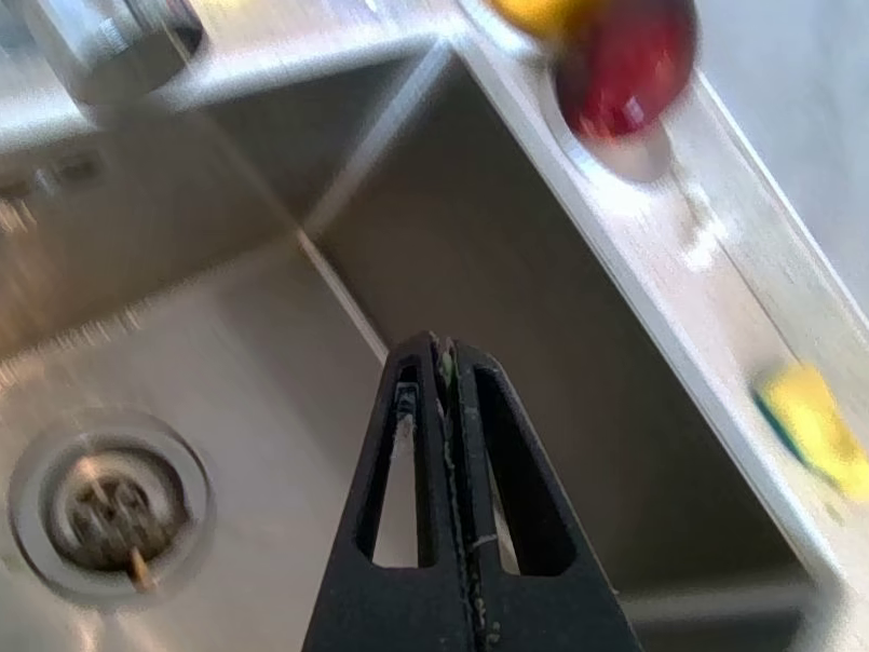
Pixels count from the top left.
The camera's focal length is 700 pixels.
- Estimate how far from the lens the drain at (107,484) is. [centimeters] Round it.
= 39
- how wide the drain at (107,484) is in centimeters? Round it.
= 11
